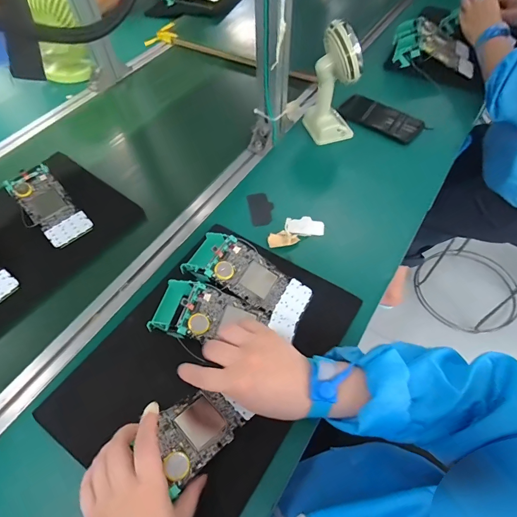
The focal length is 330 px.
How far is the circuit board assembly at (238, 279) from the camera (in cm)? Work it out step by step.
Endpoints: (198, 247), (302, 314)
True size: about 17.0 cm
Apparent size = sqrt((302 - 198)^2 + (314 - 247)^2) = 124 px
Distance from the camera = focal length * true size / apparent size = 330 * 17.0 / 124 = 45.2 cm
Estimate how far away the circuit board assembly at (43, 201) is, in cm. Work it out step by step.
Endpoints: (22, 173), (76, 240)
True size: about 14.0 cm
Apparent size = sqrt((76 - 22)^2 + (240 - 173)^2) = 86 px
Distance from the camera = focal length * true size / apparent size = 330 * 14.0 / 86 = 53.7 cm
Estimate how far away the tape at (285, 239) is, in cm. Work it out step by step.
Endpoints: (267, 242), (299, 237)
True size: about 5.1 cm
Apparent size = sqrt((299 - 267)^2 + (242 - 237)^2) = 32 px
Distance from the camera = focal length * true size / apparent size = 330 * 5.1 / 32 = 52.6 cm
